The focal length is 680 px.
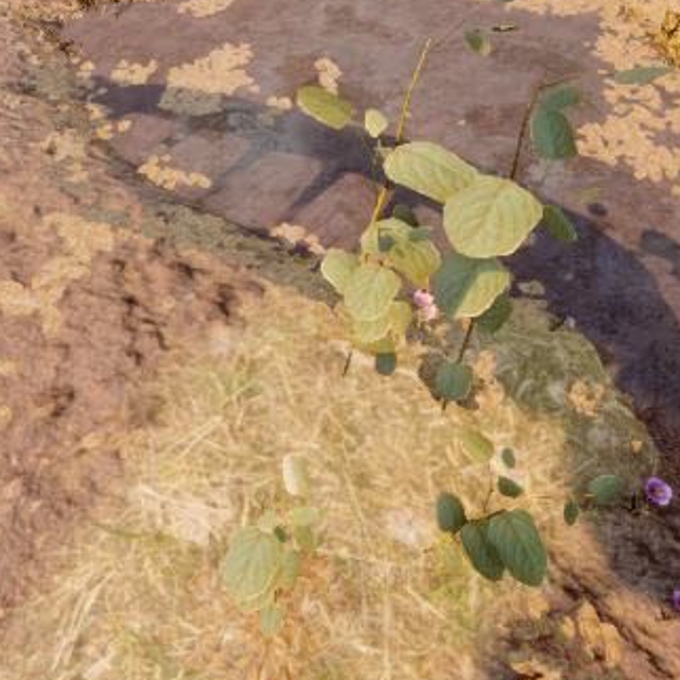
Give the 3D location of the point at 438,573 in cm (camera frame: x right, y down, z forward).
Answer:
(62, 145, 461)

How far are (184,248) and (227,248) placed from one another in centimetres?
39

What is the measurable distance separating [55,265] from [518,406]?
3990 mm

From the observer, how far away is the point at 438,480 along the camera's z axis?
196 inches

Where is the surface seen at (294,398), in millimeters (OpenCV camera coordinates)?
(-347, 401, 5204)

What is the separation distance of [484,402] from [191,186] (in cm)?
386

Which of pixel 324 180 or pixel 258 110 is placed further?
pixel 258 110

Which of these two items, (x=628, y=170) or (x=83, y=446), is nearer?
(x=83, y=446)

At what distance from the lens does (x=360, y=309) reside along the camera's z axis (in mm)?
3884

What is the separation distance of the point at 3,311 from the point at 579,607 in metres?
4.70

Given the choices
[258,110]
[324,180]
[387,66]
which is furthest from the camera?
[387,66]

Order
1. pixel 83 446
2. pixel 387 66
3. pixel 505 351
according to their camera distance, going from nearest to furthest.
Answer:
pixel 83 446 < pixel 505 351 < pixel 387 66

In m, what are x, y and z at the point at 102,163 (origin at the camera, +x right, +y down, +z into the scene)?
(-2.53, -1.89, 6.93)

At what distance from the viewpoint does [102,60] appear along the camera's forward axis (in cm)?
865

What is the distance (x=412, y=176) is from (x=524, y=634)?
9.42 ft

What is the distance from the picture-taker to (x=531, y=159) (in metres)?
7.47

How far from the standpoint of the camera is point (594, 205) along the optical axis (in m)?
7.01

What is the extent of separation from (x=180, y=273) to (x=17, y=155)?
8.20 feet

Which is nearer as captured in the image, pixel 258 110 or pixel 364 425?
pixel 364 425

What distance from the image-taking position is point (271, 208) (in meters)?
6.92

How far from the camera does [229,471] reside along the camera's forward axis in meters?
4.73

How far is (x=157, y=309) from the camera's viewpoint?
18.1ft

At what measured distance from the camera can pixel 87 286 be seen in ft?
18.5
